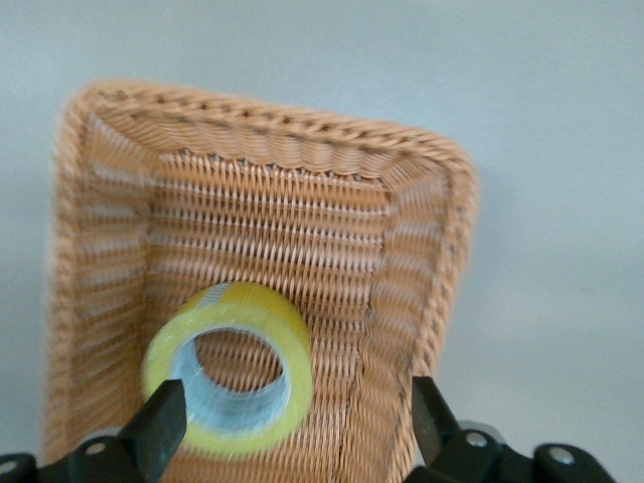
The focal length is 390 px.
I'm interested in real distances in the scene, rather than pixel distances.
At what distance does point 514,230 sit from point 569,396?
15.1 centimetres

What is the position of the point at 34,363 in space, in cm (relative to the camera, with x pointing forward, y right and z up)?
(29.4, -22.1, -9.2)

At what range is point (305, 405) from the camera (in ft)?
0.850

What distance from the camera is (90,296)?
0.822ft

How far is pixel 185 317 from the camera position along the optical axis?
0.806 ft

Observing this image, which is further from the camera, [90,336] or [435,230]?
[90,336]

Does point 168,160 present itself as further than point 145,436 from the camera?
Yes

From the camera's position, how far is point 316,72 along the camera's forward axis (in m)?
0.265

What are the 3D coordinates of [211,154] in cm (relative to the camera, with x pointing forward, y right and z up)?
(27.0, -7.8, 6.2)

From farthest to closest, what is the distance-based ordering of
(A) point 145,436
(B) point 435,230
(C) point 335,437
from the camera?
1. (C) point 335,437
2. (B) point 435,230
3. (A) point 145,436

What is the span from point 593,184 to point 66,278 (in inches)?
14.38

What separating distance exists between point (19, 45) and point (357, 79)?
0.224m

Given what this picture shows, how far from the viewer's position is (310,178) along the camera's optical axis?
0.274 meters

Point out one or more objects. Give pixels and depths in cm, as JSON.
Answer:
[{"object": "tape", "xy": [228, 366], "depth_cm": 30.4}, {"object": "basket", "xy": [273, 152], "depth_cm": 25.6}]

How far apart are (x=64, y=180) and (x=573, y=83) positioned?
13.31 inches

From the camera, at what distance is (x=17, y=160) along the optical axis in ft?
0.877

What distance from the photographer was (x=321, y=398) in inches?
12.17

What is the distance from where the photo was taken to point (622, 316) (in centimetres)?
30.6
